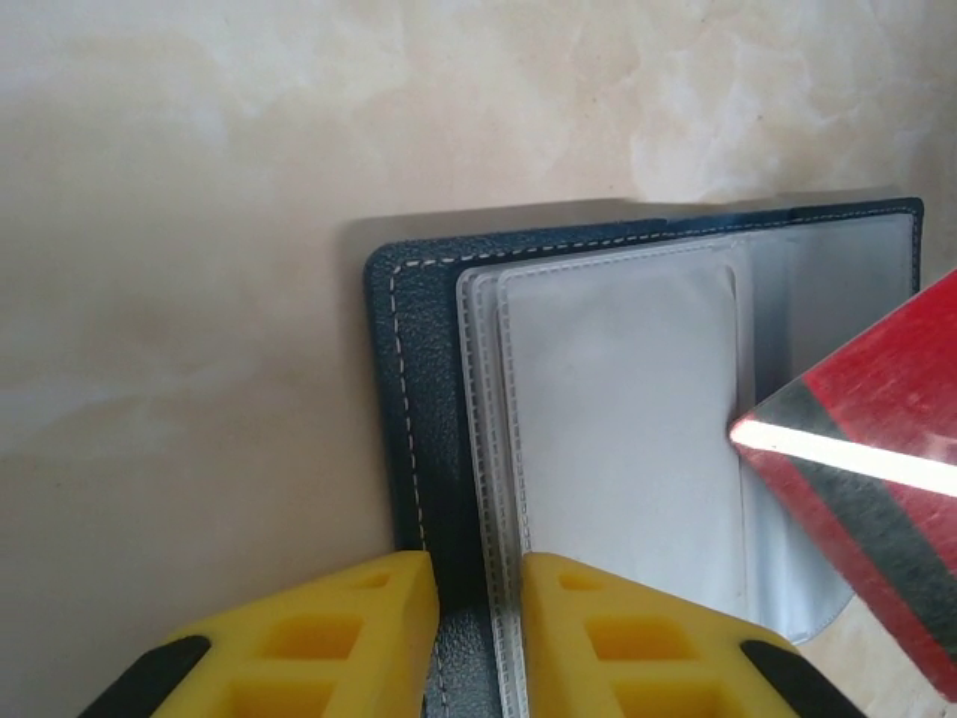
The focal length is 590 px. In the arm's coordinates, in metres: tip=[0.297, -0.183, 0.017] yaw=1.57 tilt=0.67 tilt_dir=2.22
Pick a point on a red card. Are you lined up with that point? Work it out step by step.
Red card: pixel (875, 479)
Spot straight below the gripper: (473, 578)
Offset right in the picture: about 0.073 m
Offset up in the picture: about 0.012 m
Picture right, in the arm's axes = (cos(yaw), sin(yaw)) = (cos(1.57), sin(1.57)) = (0.001, 1.000)
Picture up, in the arm's axes = (-sin(yaw), cos(yaw)) = (-1.000, 0.001)
Move = offset right * picture right + offset up * picture up = 0.073 * (0.001, 1.000) + 0.012 * (-1.000, 0.001) = (-0.012, 0.073) m
Goal = tip + move = (0.297, -0.183) + (-0.012, 0.073) = (0.285, -0.110) m
Length of the move = sqrt((-0.012)^2 + 0.073^2) = 0.074 m
Lined up (within 0.02 m)? 0.074 >= 0.02, so no
